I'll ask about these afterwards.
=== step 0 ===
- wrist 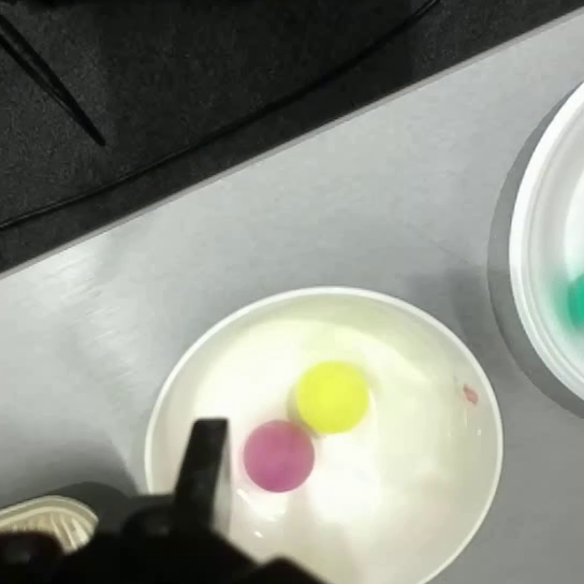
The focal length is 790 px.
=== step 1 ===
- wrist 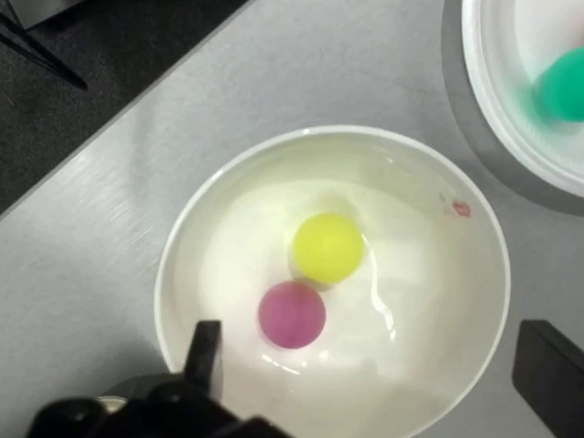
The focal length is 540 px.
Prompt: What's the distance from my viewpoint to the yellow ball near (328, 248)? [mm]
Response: I'd say 292 mm.

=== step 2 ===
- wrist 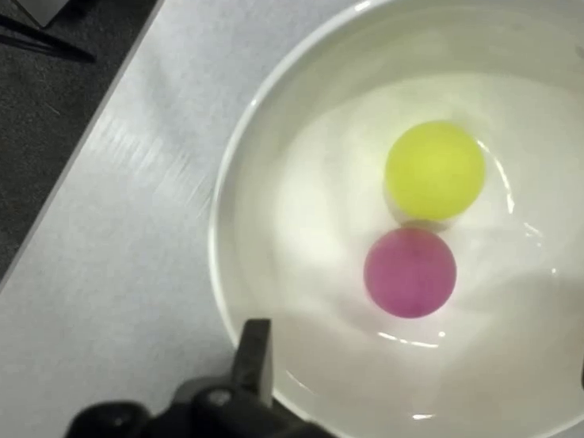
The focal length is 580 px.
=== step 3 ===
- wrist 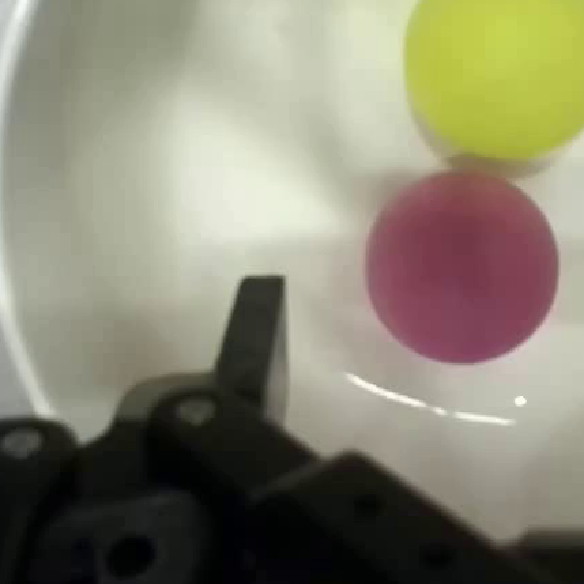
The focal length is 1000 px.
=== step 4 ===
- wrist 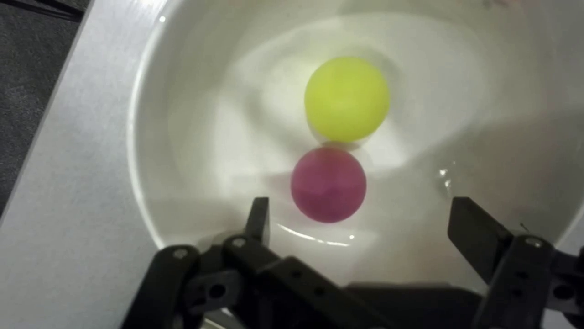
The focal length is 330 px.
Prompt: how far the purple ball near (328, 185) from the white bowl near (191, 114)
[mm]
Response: Approximately 74 mm.

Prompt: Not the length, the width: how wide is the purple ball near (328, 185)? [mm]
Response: It measures about 40 mm.

